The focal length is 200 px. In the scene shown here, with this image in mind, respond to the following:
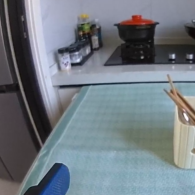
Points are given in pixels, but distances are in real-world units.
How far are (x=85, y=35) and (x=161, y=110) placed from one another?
802mm

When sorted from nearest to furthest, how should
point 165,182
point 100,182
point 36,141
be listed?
point 165,182
point 100,182
point 36,141

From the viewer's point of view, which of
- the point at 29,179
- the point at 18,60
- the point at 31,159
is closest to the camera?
the point at 29,179

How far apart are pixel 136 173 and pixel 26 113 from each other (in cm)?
75.1

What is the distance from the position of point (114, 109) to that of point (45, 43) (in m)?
0.468

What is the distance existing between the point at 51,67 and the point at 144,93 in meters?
0.465

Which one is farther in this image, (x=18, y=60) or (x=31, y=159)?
(x=31, y=159)

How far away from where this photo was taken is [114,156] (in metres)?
0.479

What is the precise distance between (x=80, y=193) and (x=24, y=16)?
2.347 ft

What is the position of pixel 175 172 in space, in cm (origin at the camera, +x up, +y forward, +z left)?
(-16.9, 39.2, -16.8)

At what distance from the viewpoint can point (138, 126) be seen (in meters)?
0.576

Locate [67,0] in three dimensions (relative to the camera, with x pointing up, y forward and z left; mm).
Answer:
(563, 1064, 207)

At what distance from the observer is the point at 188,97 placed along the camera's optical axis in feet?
1.446

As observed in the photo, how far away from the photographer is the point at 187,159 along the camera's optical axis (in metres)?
0.376

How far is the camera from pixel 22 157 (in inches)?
46.86

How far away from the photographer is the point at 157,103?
26.67 inches

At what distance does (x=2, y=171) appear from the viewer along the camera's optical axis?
54.30 inches

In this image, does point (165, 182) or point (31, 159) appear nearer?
point (165, 182)

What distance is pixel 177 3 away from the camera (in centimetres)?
112.5

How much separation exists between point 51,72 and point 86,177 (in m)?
0.627

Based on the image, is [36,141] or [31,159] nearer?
[36,141]

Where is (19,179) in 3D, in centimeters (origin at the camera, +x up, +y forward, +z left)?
(-59.9, 134.9, 63.1)

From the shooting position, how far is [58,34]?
100.4 cm
